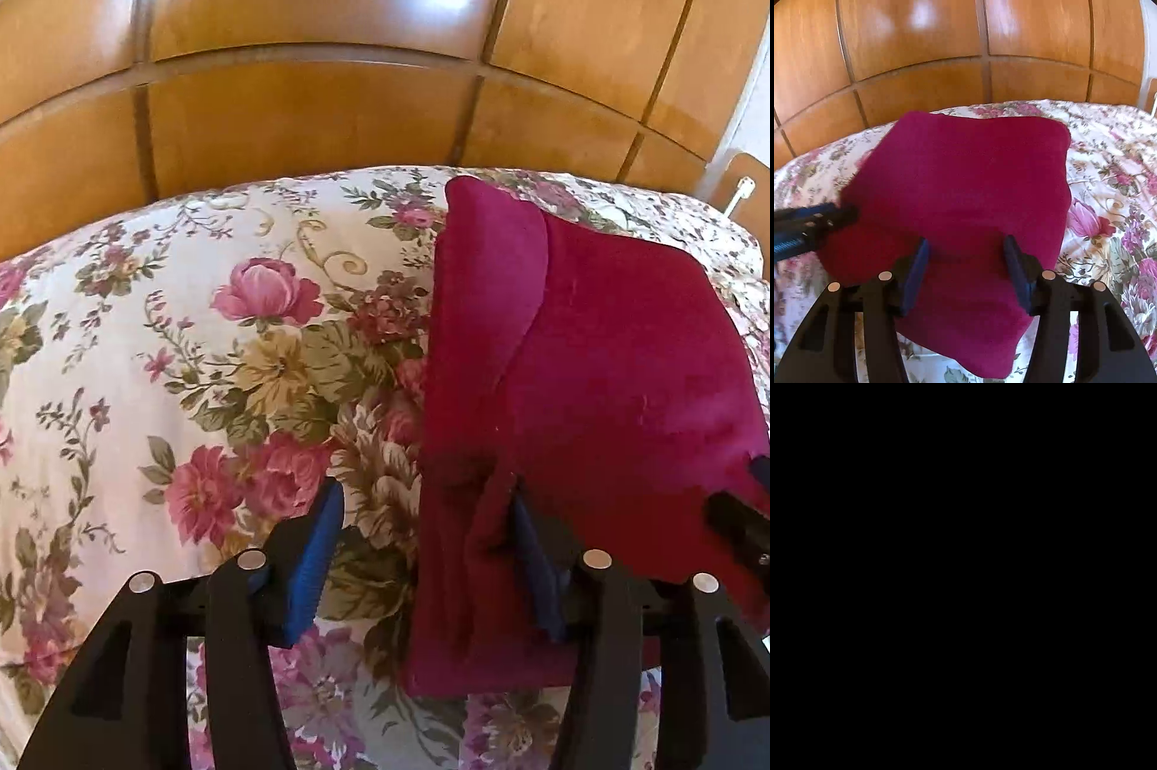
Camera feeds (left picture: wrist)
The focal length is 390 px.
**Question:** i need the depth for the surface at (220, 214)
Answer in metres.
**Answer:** 0.276 m or so.

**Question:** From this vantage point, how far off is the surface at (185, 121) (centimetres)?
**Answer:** The camera is 30.2 cm from the surface at (185, 121).

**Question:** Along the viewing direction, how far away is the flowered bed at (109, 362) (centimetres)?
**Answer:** It's roughly 18.2 cm from the lens.

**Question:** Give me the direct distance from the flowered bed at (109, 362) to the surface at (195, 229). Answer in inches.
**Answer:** About 5.3 in apart.

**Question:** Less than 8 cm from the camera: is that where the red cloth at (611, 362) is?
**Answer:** No

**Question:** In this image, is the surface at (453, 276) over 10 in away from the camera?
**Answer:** No

